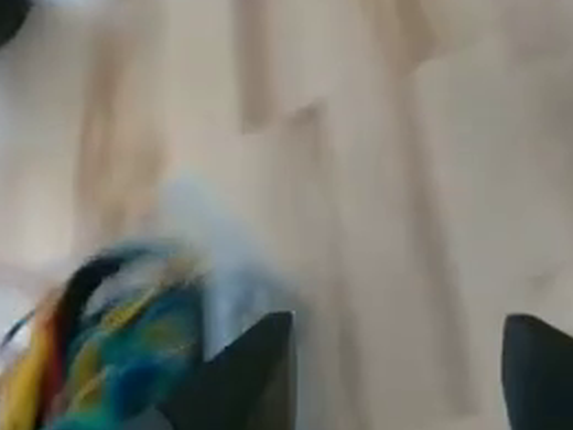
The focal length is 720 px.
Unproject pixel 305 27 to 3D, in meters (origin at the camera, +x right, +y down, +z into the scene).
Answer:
(0.010, -0.094, 0.359)

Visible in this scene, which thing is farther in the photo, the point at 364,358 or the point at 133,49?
the point at 133,49

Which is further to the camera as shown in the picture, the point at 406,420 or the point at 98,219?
the point at 98,219

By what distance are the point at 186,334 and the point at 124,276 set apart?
4.7cm

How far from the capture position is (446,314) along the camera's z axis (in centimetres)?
26.4

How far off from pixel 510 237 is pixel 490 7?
0.111 metres

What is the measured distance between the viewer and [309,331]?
0.289 meters

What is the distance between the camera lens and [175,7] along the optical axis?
414 millimetres

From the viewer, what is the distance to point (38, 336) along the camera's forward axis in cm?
28.0

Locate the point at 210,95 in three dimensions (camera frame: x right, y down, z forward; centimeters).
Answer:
(-3.8, -6.1, 37.1)

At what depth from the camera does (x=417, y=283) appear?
0.901 ft

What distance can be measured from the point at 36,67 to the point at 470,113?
0.938 ft

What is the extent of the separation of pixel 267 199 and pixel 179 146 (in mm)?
67

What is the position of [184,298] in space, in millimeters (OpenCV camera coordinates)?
(-38, 32, 272)

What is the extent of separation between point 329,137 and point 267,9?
0.095 meters

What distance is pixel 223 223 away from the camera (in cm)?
33.3

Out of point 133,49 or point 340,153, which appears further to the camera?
point 133,49

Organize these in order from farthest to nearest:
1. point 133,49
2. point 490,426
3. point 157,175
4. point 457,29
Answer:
point 133,49 > point 157,175 > point 457,29 > point 490,426

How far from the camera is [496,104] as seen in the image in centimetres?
29.0

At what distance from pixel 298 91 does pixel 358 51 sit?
0.034 meters

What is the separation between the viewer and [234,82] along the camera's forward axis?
0.366m

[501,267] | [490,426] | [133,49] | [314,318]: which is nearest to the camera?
[490,426]

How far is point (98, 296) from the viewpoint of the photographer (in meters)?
0.293
